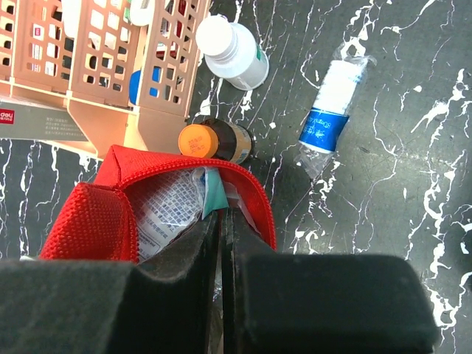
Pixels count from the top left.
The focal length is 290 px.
Camera distance of the white bottle @ <234, 58>?
1. 37 cm
2. 23 cm
2. 23 cm

Would you say the white bottle @ <234, 58> is wider than 10 cm?
1. No
2. Yes
1. No

